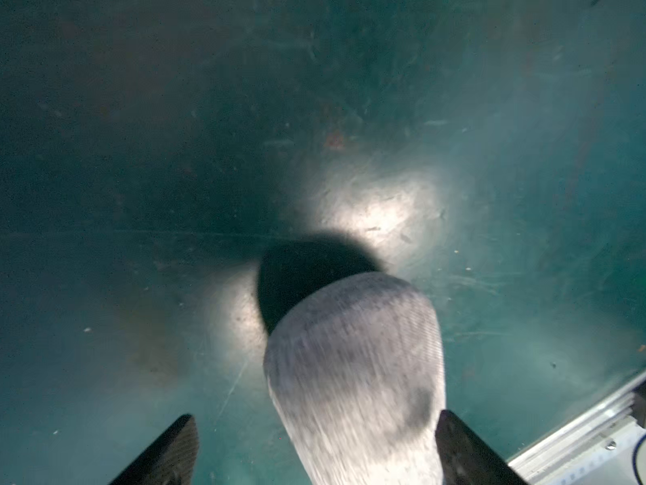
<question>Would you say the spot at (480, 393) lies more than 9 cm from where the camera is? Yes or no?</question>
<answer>yes</answer>
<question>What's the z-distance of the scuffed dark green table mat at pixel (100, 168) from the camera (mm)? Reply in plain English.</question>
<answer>In camera coordinates, the scuffed dark green table mat at pixel (100, 168) has a depth of 70 mm.</answer>
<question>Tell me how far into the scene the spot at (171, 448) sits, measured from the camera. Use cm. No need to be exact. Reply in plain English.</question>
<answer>From where the picture was taken, the spot at (171, 448) is about 7 cm away.</answer>
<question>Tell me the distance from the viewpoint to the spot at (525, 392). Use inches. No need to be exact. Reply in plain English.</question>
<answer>Measured from the camera, the spot at (525, 392) is 7 in away.</answer>
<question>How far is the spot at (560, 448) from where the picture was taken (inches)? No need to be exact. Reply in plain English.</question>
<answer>Along the camera's viewing axis, the spot at (560, 448) is 9 in out.</answer>
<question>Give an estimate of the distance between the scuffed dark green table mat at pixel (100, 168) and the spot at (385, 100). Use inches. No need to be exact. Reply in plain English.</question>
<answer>The vector from the scuffed dark green table mat at pixel (100, 168) to the spot at (385, 100) has a length of 3 in.</answer>
